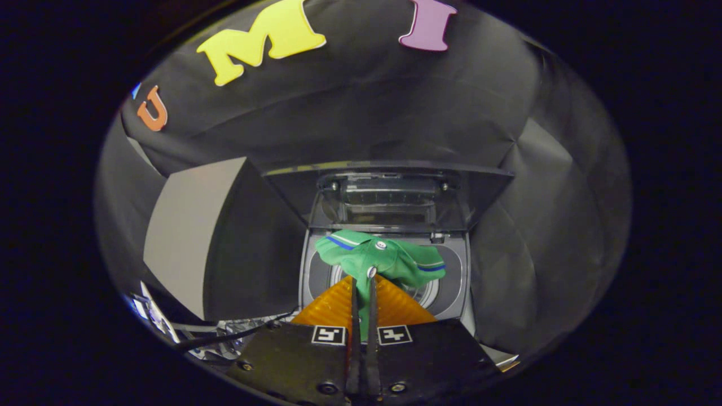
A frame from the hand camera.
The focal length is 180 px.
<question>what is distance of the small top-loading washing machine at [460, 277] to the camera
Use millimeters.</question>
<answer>Relative to the camera, the small top-loading washing machine at [460, 277] sits at a depth of 297 mm.</answer>
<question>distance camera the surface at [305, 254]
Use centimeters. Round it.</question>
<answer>From the lens, the surface at [305, 254] is about 40 cm away.</answer>
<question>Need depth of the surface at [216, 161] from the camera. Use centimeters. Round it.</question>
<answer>The camera is separated from the surface at [216, 161] by 66 cm.</answer>
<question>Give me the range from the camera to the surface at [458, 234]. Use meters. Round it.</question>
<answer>The distance from the camera to the surface at [458, 234] is 0.33 m.</answer>
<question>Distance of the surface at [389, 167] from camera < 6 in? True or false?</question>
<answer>False</answer>
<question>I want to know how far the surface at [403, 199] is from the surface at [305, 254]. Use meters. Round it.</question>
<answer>The estimated distance from the surface at [305, 254] to the surface at [403, 199] is 0.28 m.</answer>
